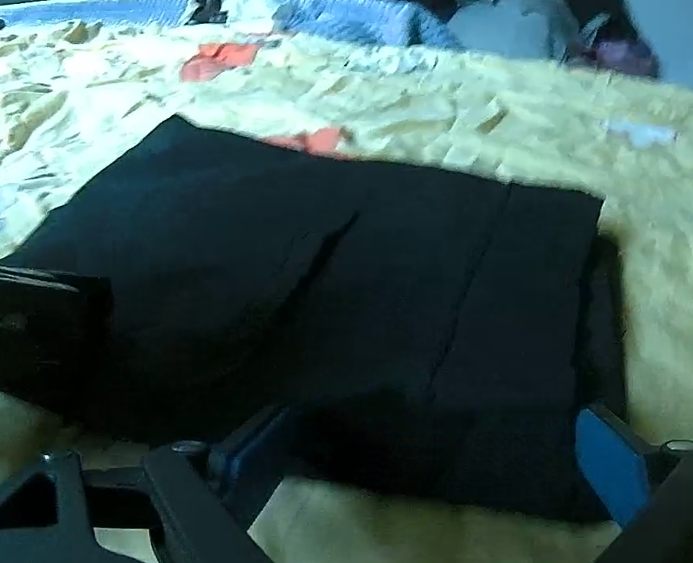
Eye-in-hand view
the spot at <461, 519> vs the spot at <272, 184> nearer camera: spot at <461, 519>
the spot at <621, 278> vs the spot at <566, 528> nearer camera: spot at <566, 528>
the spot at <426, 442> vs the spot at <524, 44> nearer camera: spot at <426, 442>
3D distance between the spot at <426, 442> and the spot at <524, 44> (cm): 183.2
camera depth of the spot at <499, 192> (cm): 25.6
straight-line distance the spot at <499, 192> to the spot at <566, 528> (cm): 15.3
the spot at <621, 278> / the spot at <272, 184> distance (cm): 16.9
